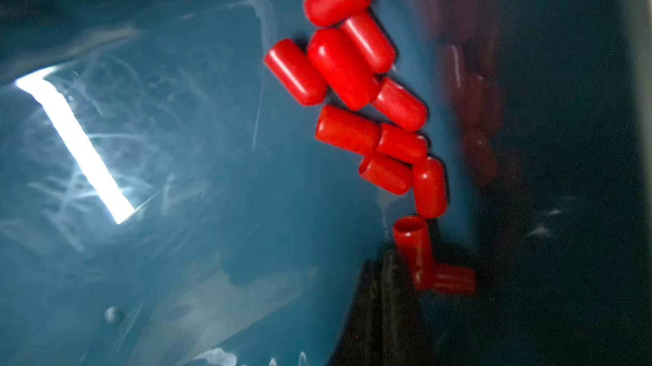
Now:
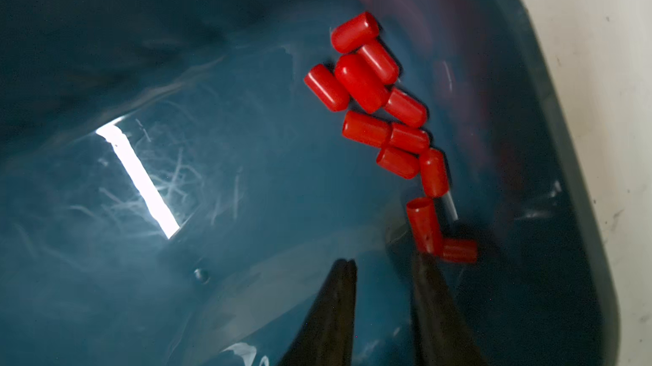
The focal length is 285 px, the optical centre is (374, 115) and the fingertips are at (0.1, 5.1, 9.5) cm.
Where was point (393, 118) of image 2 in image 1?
[383, 118]
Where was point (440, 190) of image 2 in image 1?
[436, 210]
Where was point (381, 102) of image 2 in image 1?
[369, 96]
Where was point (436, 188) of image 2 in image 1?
[431, 207]
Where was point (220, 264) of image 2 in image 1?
[139, 301]
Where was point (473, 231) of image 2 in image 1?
[470, 255]
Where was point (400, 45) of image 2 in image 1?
[397, 21]
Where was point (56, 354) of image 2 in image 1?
out of view
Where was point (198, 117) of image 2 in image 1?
[106, 104]
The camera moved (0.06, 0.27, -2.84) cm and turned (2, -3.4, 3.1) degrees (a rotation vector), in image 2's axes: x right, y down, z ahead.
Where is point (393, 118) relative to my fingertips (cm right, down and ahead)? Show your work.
In image 1: (383, 118)
Lens distortion: small
Corrected for the turn = (383, 118) rotated by (-2, 3.4, -3.1) degrees = (400, 127)
Parallax in y = 127 - 118 = 9 px, too small to triangulate
Depth ≈ 12.1 cm
Right of the camera = (x - centre x) * depth / focal length = (393 - 374) * 12.1 / 285 = 0.8 cm
Down from the camera = (y - centre y) * depth / focal length = (118 - 115) * 12.1 / 285 = 0.1 cm
Offset = (right, down, depth) - fingertips = (0.8, 0.1, 12.1) - (0.1, 5.1, 9.5) = (0.7, -5.0, 2.6) cm
Would the fingertips close on that exact spot? no
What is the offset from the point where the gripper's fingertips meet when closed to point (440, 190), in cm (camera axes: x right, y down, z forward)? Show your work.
In image 1: (436, 210)
Lens distortion: small
Corrected for the turn = (436, 210) rotated by (-2, 3.4, -3.1) degrees = (460, 219)
Parallax in y = 219 - 190 = 29 px
Pixels from centre = 219 - 115 = 104 px
Depth = (focal length * move down - pixels from centre * move ahead) / parallax = (285 * 0.27 - 104 * (-2.84)) / 29 = (76.95 - (-295.36)) / 29 = 372.31 / 29 = 12.8 cm
Right of the camera ≈ 3.0 cm
Down from the camera ≈ 3.2 cm
Offset = (right, down, depth) - fingertips = (3.0, 3.2, 12.8) - (0.1, 5.1, 9.5) = (2.9, -1.9, 3.3) cm
Would the fingertips close on that exact spot? no
